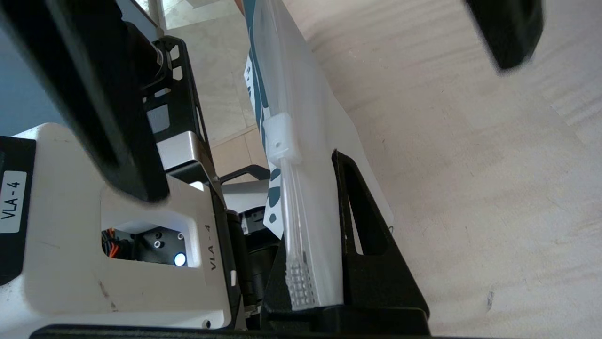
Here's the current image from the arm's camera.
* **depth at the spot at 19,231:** 177 millimetres
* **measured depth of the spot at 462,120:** 200 millimetres
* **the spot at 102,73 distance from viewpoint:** 68 millimetres
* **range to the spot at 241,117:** 1257 millimetres
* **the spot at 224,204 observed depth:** 477 millimetres
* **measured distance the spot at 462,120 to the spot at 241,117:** 1130 millimetres
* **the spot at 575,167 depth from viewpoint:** 173 millimetres
